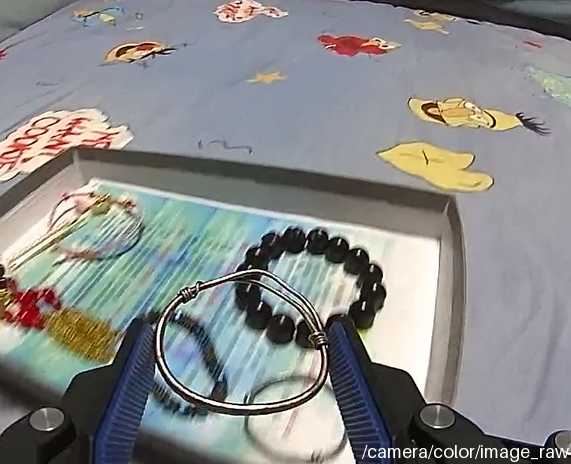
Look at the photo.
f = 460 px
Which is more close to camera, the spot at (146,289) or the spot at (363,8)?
The spot at (146,289).
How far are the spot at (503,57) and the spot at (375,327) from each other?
62.8 centimetres.
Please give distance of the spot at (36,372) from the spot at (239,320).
11.1 centimetres.
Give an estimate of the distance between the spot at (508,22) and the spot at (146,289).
101.2 centimetres.
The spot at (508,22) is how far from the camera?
89.0 centimetres.
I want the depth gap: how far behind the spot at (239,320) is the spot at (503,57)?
41.9 centimetres.
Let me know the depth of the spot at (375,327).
23.3 centimetres.
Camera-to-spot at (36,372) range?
20.3 centimetres.
